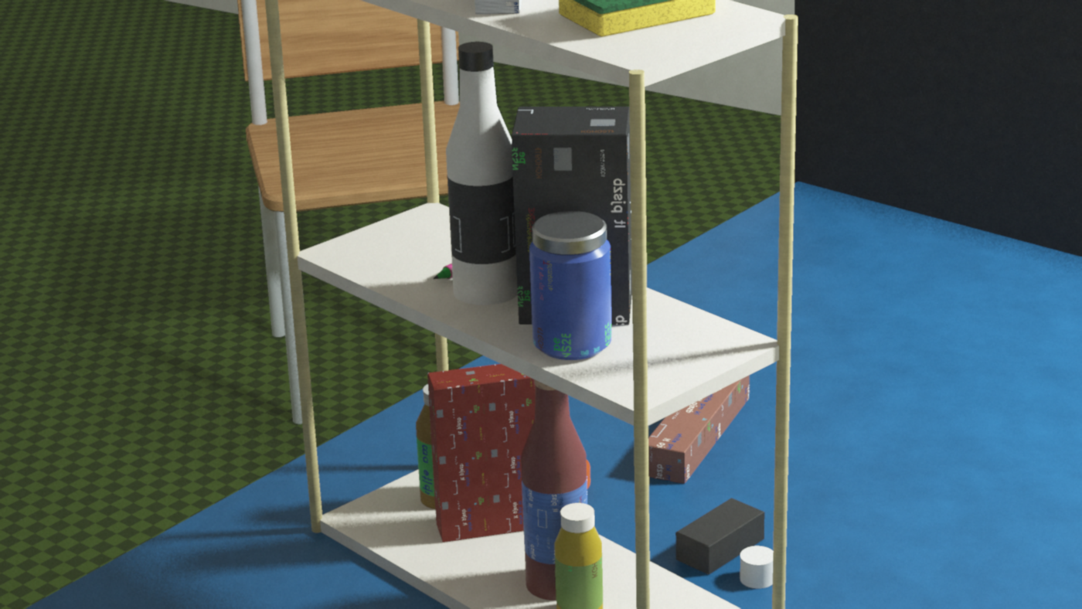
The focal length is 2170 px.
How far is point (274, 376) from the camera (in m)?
4.258
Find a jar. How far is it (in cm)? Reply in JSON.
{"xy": [570, 285], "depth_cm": 179.5}
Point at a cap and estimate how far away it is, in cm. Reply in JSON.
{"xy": [757, 567], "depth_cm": 204.8}
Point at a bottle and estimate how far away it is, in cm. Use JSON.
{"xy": [578, 560], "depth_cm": 195.4}
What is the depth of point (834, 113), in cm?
288.1
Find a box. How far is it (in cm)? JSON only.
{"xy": [573, 179], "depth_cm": 183.3}
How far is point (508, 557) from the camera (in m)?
2.095
